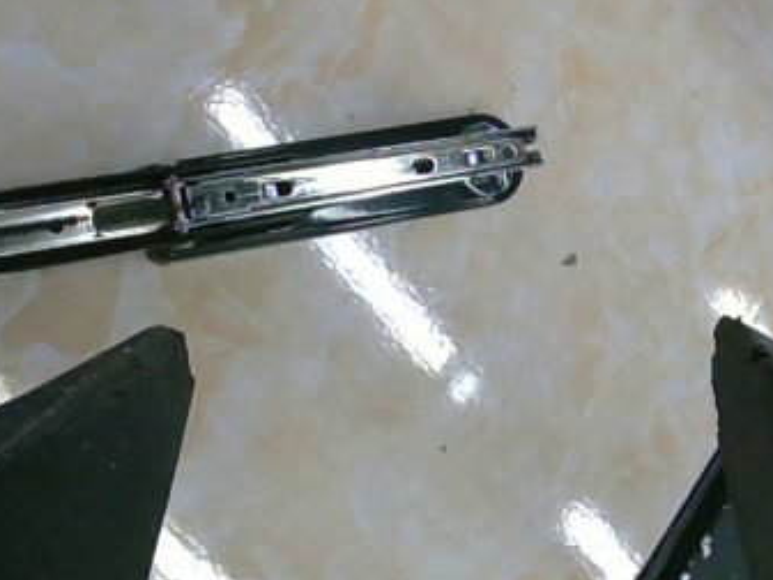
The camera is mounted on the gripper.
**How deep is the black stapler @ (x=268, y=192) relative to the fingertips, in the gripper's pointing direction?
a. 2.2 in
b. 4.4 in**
b

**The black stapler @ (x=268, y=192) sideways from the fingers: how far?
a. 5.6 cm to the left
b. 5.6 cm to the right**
a

